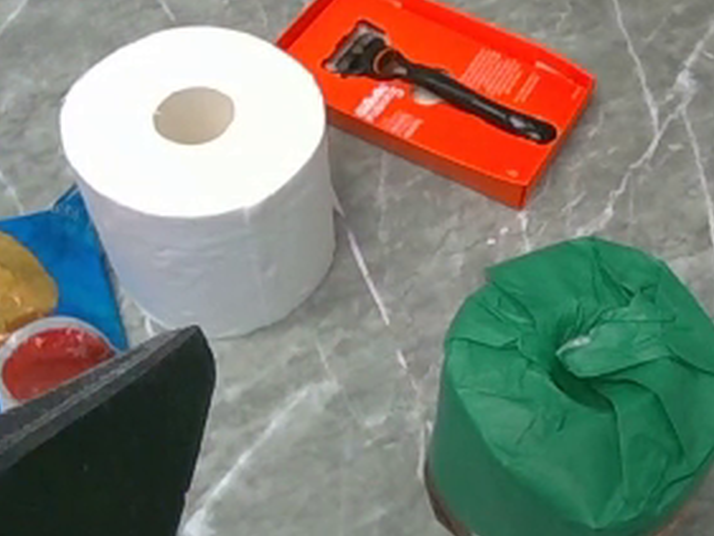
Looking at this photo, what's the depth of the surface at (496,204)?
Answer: Estimated at 544mm.
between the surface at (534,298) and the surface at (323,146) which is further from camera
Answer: It's the surface at (323,146).
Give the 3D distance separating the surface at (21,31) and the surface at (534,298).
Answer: 389mm
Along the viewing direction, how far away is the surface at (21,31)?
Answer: About 622mm.
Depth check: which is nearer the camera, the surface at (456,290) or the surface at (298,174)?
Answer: The surface at (298,174), I think.
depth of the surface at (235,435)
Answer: It's roughly 476mm from the lens.
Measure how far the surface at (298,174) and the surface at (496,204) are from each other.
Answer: I'd say 149mm.
